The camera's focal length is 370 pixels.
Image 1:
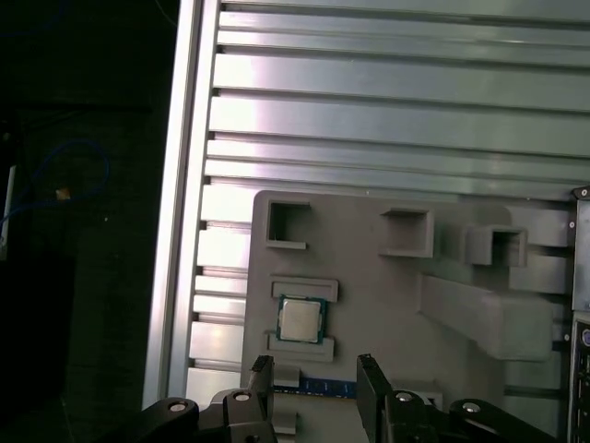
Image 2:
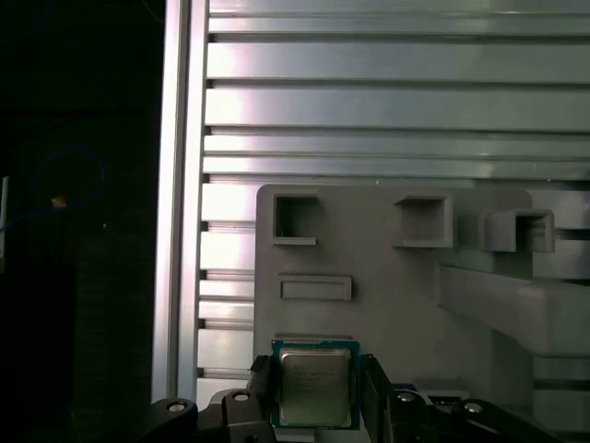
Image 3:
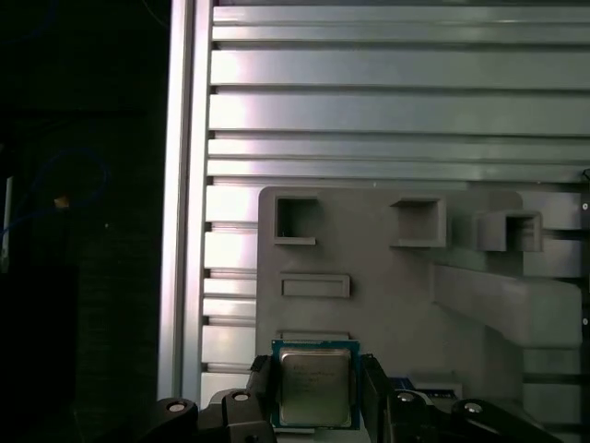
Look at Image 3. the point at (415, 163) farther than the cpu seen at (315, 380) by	16.2 cm.
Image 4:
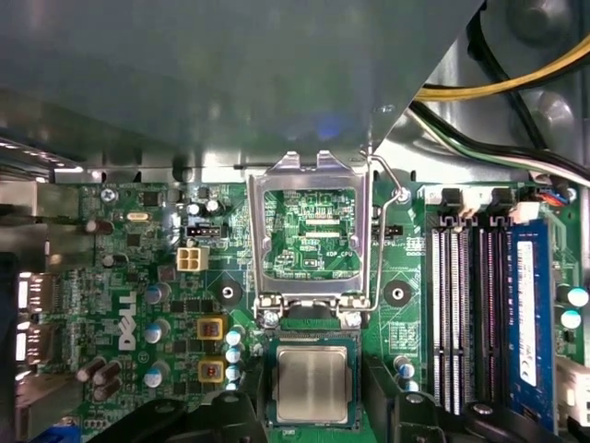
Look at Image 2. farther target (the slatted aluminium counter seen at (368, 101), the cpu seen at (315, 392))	The slatted aluminium counter.
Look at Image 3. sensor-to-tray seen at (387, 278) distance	29.8 cm.
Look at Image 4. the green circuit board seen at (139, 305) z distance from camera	16.5 cm.
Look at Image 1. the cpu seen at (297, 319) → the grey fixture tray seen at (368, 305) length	6.2 cm.
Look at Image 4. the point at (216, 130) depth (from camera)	11.7 cm.
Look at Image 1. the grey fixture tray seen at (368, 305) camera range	30.5 cm.
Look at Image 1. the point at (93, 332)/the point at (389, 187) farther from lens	The point at (93, 332).
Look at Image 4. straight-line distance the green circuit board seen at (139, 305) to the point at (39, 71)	11.4 cm.
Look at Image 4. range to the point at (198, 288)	16.4 cm.
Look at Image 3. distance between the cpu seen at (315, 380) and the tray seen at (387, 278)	16.7 cm.
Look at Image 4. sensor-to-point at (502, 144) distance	17.1 cm.
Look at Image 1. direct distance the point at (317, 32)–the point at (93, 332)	121.4 cm.
